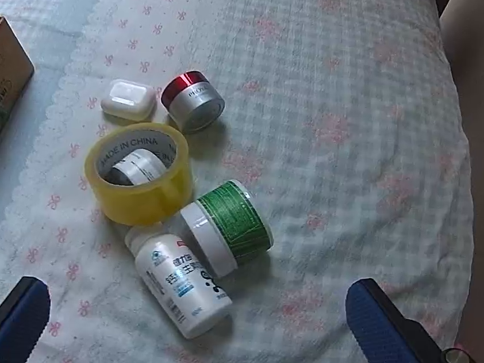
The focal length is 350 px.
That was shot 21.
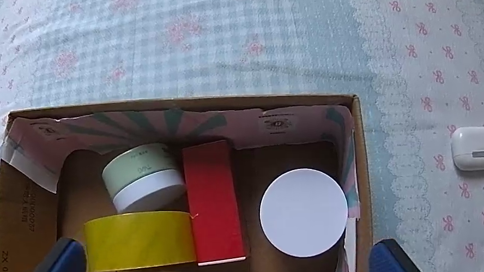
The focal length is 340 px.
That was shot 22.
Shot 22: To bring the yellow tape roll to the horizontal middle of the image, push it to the right.
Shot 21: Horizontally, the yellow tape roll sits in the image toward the left.
